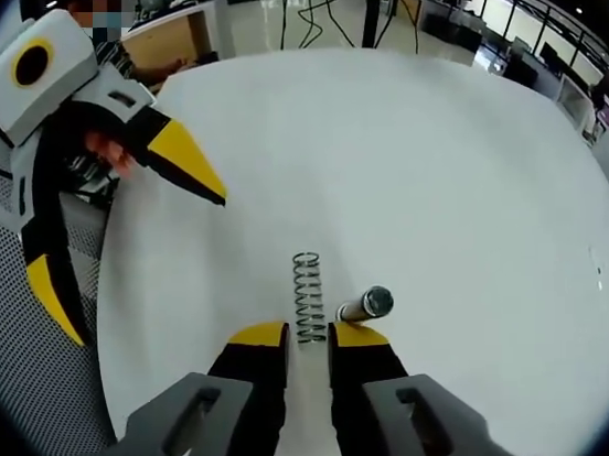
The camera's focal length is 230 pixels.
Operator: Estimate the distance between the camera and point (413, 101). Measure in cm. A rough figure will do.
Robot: 23 cm
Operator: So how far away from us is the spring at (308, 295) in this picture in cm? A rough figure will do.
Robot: 13 cm
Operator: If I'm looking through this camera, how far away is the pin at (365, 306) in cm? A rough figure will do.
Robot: 7 cm
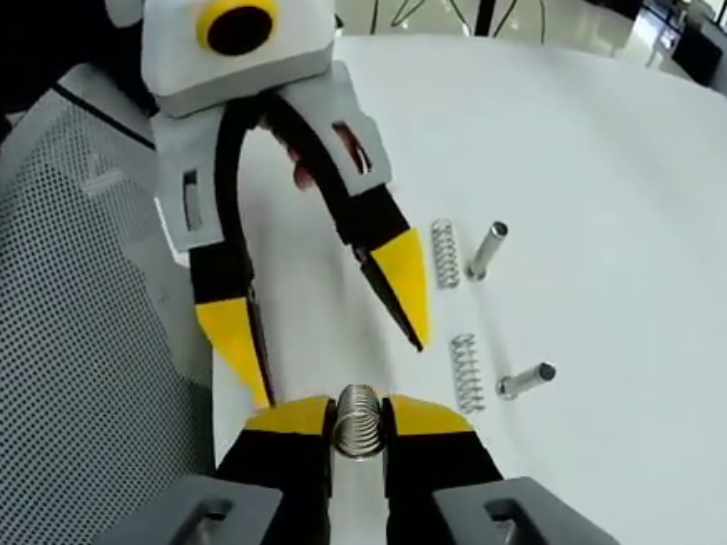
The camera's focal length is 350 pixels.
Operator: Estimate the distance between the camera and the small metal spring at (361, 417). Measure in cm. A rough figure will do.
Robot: 11 cm
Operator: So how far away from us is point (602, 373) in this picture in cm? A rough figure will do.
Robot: 21 cm
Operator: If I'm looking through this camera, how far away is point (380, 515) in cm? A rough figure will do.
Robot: 18 cm
